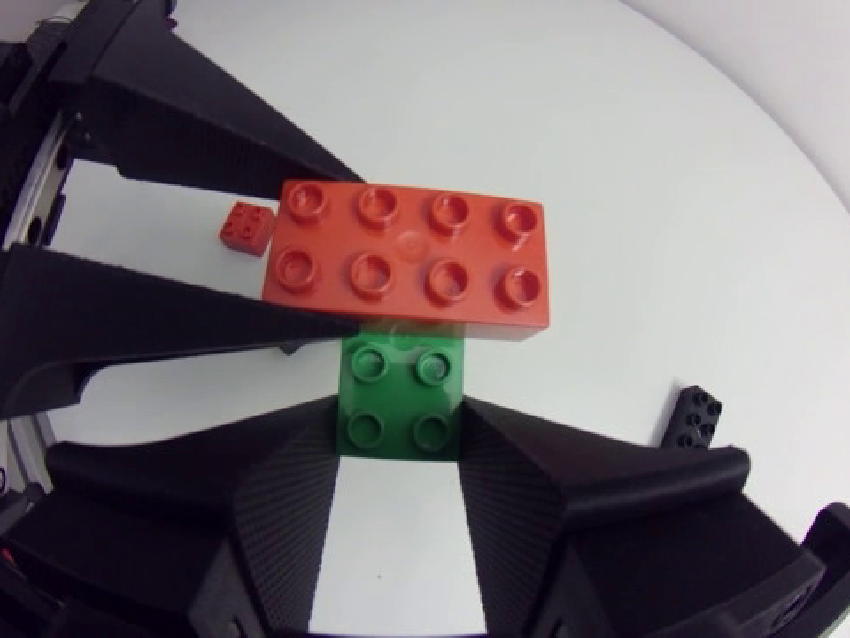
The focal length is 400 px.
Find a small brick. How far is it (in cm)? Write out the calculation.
Position in the image: (404, 399)
Opposite edges: (339, 391), (463, 395)
Span in the image = √((463 - 339)² + (395 - 391)²) = 124 px
True span ≈ 3.1 cm
Distance = focal length × true span / span in the image = 400 × 3.1 / 124 = 10.0 cm
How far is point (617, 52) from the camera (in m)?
0.369
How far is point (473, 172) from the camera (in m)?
0.299
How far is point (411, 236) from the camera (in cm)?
8.6
